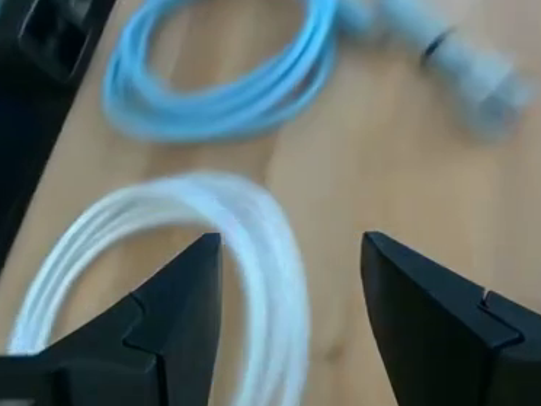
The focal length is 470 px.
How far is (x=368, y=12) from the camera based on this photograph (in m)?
0.26

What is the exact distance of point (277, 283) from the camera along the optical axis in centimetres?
19.9

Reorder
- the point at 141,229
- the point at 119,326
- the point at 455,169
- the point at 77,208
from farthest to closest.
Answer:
the point at 77,208, the point at 141,229, the point at 455,169, the point at 119,326

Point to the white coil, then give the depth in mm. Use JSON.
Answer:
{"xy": [261, 261], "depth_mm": 203}

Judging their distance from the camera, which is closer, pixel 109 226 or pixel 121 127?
pixel 109 226

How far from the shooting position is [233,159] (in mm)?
243

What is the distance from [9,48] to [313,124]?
183 millimetres

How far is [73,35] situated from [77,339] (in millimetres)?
278

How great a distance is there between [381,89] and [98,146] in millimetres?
161

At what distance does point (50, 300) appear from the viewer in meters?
0.23

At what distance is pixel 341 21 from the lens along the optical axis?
0.807 ft

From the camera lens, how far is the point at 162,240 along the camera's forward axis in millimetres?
234

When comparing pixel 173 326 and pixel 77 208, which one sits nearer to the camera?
pixel 173 326

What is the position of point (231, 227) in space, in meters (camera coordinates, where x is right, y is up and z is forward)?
(-0.017, -0.011, 0.210)

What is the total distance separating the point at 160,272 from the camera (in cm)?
8.5

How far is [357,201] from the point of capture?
21.6 cm

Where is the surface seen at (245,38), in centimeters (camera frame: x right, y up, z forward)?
(-1.5, 9.8, 27.8)

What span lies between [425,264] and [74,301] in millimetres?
191
